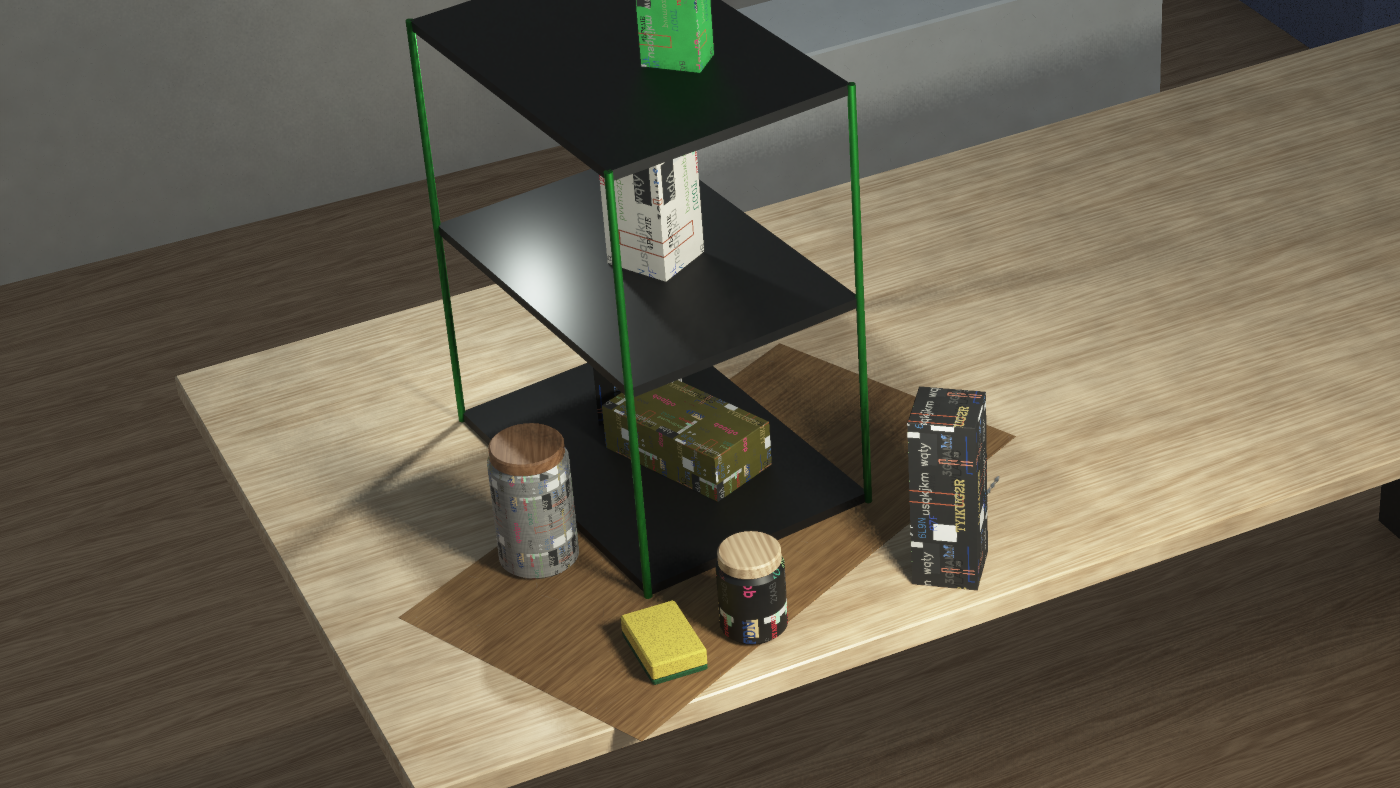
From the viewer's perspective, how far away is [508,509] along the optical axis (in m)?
3.00

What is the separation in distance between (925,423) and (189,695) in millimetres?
1746

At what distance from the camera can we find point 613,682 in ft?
9.53

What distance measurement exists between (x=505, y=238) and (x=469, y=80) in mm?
2363

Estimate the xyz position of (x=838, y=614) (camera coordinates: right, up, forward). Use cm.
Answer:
(14.0, -22.3, 297.0)

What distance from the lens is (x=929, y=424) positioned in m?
2.89

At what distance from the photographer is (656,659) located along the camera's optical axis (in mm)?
2888

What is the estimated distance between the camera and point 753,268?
304.6 centimetres

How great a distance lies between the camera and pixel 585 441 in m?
3.23

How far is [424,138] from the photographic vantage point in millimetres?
3101

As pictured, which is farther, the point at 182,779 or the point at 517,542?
the point at 182,779

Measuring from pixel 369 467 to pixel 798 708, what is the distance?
44.08 inches

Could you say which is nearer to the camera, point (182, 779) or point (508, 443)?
point (508, 443)

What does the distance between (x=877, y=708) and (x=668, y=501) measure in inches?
44.02

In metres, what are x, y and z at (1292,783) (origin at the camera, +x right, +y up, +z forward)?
(0.800, -0.526, 3.975)

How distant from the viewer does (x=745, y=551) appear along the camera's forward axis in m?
2.90

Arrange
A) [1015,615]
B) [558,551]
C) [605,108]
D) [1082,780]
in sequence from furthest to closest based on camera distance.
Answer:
[1015,615]
[1082,780]
[558,551]
[605,108]

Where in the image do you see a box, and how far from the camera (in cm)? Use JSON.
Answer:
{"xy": [691, 438], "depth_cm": 312.5}
